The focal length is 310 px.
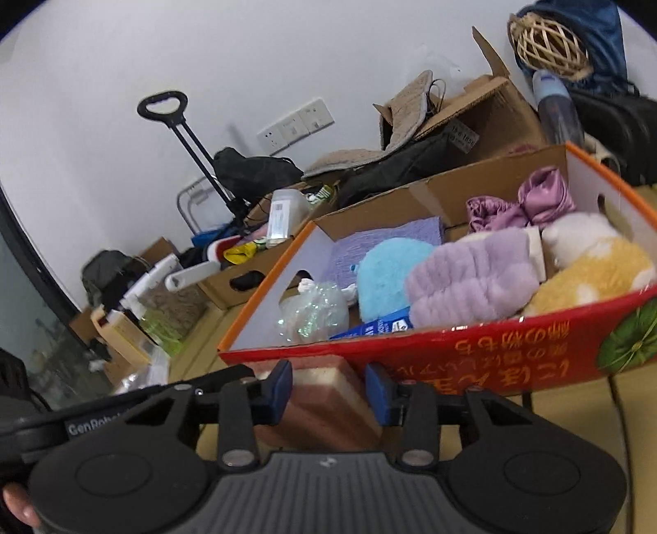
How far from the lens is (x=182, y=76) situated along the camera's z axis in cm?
76.0

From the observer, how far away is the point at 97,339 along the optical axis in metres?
1.08

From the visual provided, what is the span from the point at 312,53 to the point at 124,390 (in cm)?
94.3

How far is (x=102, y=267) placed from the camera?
4.038 ft

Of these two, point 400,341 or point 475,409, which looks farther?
point 400,341

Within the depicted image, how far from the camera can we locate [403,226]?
0.33 m

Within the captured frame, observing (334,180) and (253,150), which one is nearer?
(334,180)

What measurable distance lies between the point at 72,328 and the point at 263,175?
1.43 meters

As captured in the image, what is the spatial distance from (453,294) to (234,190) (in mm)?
729

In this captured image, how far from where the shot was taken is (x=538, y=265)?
173 mm

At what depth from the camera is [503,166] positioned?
0.26 meters

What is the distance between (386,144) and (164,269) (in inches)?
20.75

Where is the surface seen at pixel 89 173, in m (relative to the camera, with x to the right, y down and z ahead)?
(-1.240, -0.642, 1.118)

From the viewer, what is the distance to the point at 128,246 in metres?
1.38

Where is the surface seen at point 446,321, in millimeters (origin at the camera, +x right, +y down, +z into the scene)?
(73, 15, 183)

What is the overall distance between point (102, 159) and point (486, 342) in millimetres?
1633

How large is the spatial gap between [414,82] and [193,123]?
0.79 meters

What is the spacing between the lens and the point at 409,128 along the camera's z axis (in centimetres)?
39.8

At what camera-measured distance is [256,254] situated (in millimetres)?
418

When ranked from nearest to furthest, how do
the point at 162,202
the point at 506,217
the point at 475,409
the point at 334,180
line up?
the point at 475,409
the point at 506,217
the point at 334,180
the point at 162,202

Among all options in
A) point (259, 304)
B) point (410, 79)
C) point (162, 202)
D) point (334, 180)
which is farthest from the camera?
point (162, 202)

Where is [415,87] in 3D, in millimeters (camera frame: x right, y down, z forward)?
(165, -405, 472)

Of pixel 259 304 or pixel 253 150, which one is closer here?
pixel 259 304
